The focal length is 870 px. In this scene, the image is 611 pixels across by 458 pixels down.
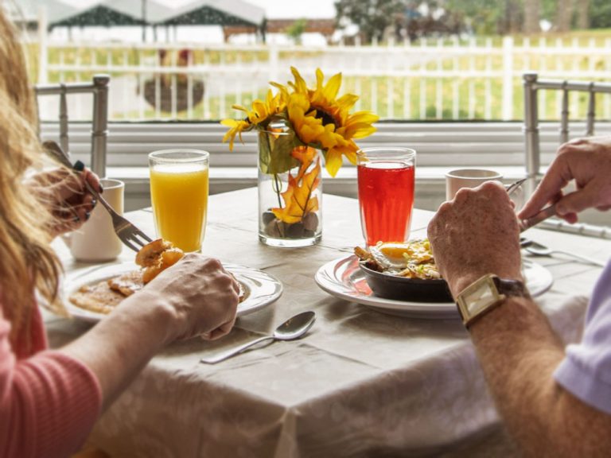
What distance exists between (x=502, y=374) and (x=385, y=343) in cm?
17

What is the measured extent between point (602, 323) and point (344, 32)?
3.07 m

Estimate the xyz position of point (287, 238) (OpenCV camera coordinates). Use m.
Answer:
(-0.03, 0.02, 1.43)

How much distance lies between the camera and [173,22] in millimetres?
3490

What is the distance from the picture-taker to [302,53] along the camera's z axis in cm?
356

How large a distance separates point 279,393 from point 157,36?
9.49ft

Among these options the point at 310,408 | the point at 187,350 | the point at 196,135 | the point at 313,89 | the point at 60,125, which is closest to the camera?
the point at 310,408

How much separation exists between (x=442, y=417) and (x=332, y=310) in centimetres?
21

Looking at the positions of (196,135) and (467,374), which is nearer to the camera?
(467,374)

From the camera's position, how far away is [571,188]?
109 inches

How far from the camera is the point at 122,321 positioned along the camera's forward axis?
83cm

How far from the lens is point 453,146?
10.5 feet

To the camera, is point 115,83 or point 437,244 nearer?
point 437,244

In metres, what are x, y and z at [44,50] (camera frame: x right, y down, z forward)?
(-1.06, -0.73, 3.54)

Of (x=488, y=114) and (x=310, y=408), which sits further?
(x=488, y=114)

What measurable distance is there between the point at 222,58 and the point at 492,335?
2889 millimetres

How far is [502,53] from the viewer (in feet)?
12.0

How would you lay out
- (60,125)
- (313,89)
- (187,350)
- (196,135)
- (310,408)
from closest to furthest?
(310,408) < (187,350) < (313,89) < (60,125) < (196,135)

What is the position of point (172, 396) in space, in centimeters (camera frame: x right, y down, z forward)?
(-14, 17, 89)

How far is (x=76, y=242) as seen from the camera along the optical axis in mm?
1335

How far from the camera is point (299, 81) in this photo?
132 centimetres

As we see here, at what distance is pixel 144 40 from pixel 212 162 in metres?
0.70

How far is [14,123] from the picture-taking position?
0.76 meters
